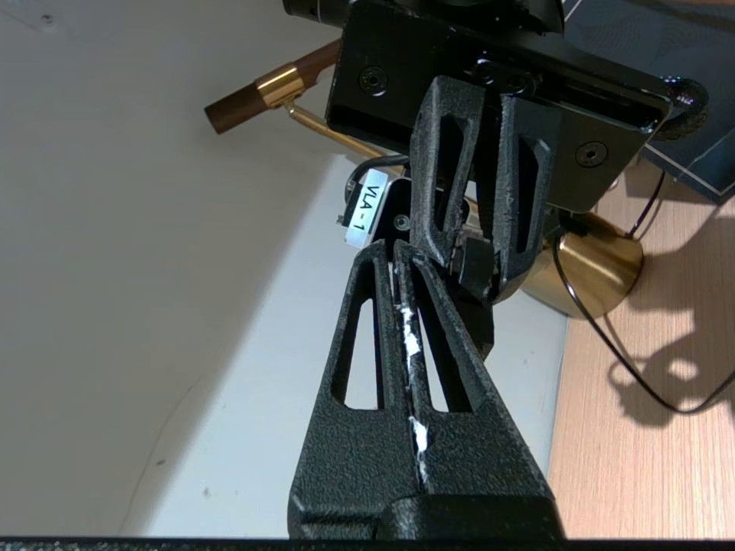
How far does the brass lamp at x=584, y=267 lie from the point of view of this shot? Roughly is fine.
23 inches

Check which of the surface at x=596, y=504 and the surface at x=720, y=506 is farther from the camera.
the surface at x=596, y=504

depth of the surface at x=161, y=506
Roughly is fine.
17 inches

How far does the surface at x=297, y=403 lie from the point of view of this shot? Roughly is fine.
20 inches

